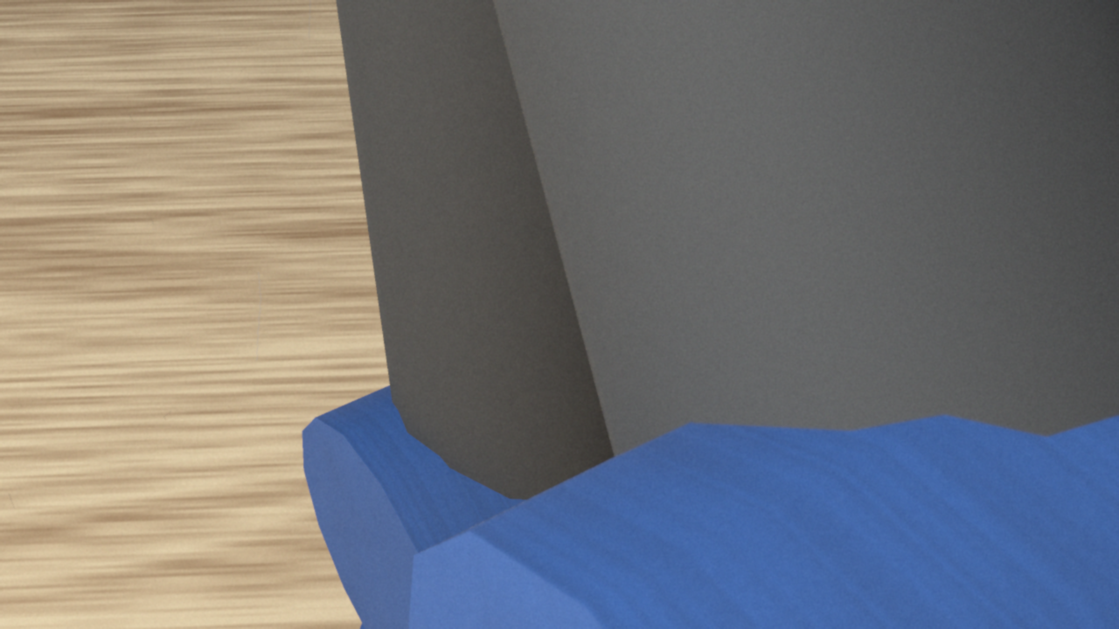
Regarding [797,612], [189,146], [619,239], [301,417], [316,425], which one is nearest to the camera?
[797,612]

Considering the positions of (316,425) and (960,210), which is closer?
(960,210)

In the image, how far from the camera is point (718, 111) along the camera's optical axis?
0.145 metres

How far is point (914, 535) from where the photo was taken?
12.4 cm

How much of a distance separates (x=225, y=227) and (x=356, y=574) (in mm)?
327

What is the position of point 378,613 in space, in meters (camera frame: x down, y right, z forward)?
(0.088, -0.053, 0.437)

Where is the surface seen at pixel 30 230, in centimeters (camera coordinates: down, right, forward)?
(-4.1, -26.0, 72.8)

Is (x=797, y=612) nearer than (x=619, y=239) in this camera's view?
Yes

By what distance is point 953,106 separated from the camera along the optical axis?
13.9cm

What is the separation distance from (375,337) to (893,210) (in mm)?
542

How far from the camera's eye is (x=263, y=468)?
608mm

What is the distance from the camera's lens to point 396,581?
0.406 metres

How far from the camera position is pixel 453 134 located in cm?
32.2

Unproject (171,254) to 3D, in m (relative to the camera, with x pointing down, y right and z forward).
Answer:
(-0.029, -0.187, 0.713)

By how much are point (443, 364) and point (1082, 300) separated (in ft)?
0.796

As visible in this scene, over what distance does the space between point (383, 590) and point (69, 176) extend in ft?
1.387

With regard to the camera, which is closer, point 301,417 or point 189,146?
point 301,417

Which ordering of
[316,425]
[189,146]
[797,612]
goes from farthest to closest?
[189,146] → [316,425] → [797,612]

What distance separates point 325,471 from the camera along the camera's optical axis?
42.8 centimetres

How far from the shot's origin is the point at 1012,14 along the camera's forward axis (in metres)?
0.143

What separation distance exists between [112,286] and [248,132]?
135 mm

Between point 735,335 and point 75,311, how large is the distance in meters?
0.589

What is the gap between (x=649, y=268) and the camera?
15.1 cm
